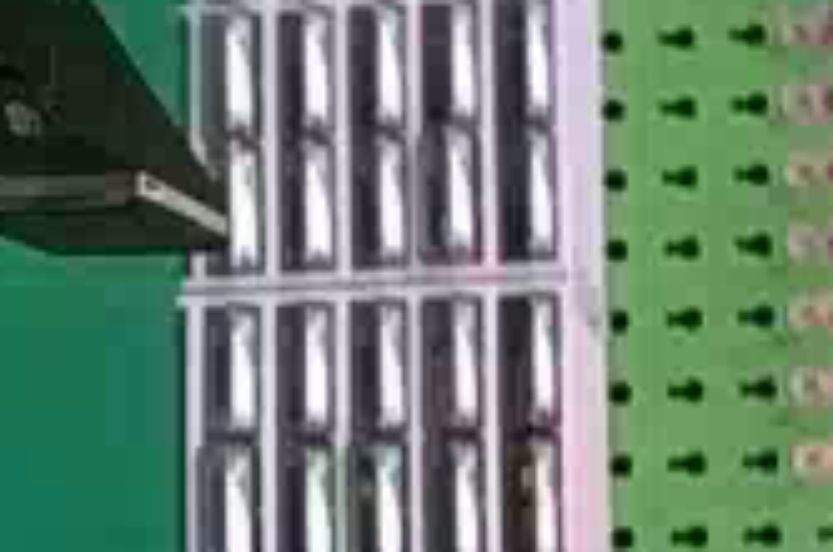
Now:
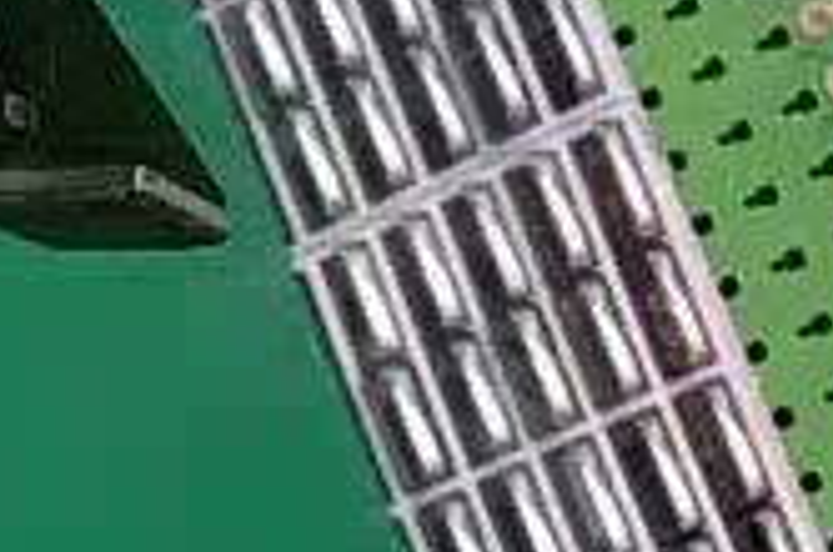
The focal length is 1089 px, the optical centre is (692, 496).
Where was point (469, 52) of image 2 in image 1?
[435, 167]
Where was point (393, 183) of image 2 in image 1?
[311, 260]
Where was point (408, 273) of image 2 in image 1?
[291, 357]
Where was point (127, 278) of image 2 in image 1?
out of view
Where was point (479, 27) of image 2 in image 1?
[453, 148]
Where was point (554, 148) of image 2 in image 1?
[483, 295]
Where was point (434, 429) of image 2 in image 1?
[255, 524]
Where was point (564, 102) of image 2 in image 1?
[510, 254]
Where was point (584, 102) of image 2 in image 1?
[529, 262]
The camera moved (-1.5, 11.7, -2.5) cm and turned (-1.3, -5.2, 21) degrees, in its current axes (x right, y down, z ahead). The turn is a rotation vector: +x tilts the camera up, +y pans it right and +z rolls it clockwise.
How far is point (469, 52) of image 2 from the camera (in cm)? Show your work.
In image 1: (435, 167)
Lens distortion: small
Without the rotation = (435, 167) rotated by (1.3, 5.2, -21) degrees = (431, 243)
Shift in y = 243 − 52 = 191 px
Pixels from centre = 243 − 496 = -253 px
Depth = (focal length × move down − pixels from centre × move ahead) ÷ shift = (1089 × 11.7 − (-253) × (-2.5)) ÷ 191 = (12741.3 − 632.5) ÷ 191 = 12108.8 ÷ 191 = 63.4 cm
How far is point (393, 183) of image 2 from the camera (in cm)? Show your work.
In image 1: (311, 260)
Lens distortion: small
Without the rotation = (311, 260) rotated by (1.3, 5.2, -21) degrees = (354, 373)
Shift in y = 373 − 183 = 190 px
Pixels from centre = 373 − 496 = -123 px
Depth = (focal length × move down − pixels from centre × move ahead) ÷ shift = (1089 × 11.7 − (-123) × (-2.5)) ÷ 190 = (12741.3 − 307.5) ÷ 190 = 12433.8 ÷ 190 = 65.4 cm
